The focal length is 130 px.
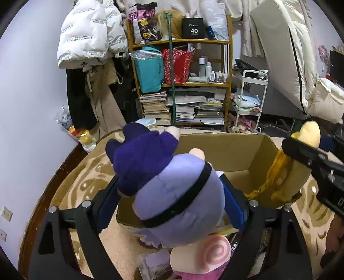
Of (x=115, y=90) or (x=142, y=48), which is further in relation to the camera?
(x=115, y=90)

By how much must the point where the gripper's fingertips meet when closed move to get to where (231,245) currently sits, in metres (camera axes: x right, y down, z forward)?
(0.099, 0.133, 0.015)

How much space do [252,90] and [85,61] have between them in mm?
1246

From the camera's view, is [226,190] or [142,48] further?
[142,48]

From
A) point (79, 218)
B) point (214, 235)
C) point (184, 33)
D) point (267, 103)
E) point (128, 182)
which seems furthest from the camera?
point (267, 103)

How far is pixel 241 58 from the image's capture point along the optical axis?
2.872 ft

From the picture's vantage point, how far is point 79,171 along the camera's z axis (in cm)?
34.8

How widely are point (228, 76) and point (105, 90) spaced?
34.72 inches

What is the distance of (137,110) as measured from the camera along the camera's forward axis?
3.419 ft

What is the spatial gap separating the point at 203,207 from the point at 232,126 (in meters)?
1.069

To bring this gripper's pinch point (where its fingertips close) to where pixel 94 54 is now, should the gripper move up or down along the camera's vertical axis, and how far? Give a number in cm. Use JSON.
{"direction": "up", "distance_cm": 45.9}

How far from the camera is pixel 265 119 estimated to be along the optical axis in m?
1.176

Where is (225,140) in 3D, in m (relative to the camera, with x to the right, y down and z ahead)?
(0.097, -0.001, 0.219)

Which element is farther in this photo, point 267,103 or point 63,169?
point 267,103

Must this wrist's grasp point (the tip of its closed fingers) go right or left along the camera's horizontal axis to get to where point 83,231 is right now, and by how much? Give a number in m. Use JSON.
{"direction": "left", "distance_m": 0.044}

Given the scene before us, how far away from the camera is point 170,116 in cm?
102.6

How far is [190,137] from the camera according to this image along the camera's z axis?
0.715 ft

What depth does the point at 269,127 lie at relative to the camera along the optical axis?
100.8 cm

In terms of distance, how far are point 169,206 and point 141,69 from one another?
878 millimetres

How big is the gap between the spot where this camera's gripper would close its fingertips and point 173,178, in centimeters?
5.7

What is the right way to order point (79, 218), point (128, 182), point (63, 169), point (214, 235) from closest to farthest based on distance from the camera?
1. point (79, 218)
2. point (128, 182)
3. point (214, 235)
4. point (63, 169)

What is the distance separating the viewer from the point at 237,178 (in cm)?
26.2

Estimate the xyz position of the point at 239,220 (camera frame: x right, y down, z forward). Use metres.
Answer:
(0.042, 0.048, 0.061)

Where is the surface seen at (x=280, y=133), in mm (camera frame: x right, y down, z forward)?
(1053, -66, 934)

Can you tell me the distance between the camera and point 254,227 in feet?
0.157

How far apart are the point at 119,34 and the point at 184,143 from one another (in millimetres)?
805

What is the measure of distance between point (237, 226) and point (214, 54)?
120.1 cm
